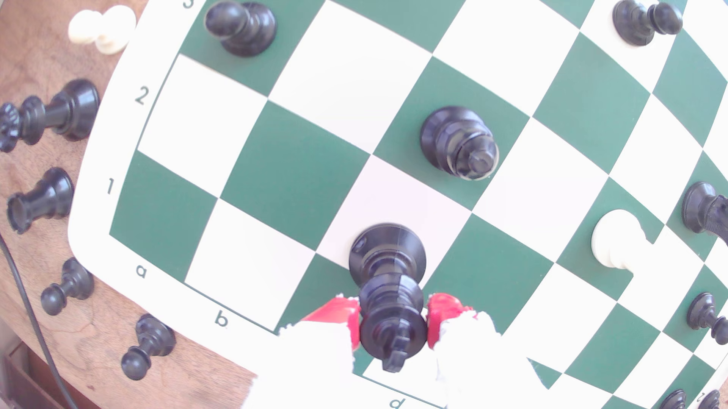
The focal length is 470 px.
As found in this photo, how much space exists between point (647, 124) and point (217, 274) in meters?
0.158

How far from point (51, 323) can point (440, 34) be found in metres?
0.209

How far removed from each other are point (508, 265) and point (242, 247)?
88 millimetres

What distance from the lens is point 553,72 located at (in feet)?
0.426

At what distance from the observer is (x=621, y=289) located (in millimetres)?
153

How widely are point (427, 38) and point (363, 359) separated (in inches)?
4.32

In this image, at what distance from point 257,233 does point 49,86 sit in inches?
4.32

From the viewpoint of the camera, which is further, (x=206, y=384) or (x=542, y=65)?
(x=206, y=384)

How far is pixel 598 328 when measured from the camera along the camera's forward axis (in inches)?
6.22

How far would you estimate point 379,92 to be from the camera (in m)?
0.133

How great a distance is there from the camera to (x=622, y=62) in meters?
0.128

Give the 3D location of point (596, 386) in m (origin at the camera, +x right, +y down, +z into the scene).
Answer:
(0.092, 0.074, 0.168)

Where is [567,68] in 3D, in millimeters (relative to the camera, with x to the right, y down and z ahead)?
(58, -46, 129)

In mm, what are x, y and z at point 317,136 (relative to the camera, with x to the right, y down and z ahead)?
(-19, -23, 137)

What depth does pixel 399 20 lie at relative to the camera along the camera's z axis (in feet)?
0.414

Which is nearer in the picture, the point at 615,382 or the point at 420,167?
the point at 420,167

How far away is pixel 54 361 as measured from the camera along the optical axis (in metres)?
0.169

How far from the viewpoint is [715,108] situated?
0.427 ft

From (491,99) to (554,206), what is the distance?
0.134 feet

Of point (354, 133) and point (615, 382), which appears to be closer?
point (354, 133)

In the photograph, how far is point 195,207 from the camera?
0.470ft
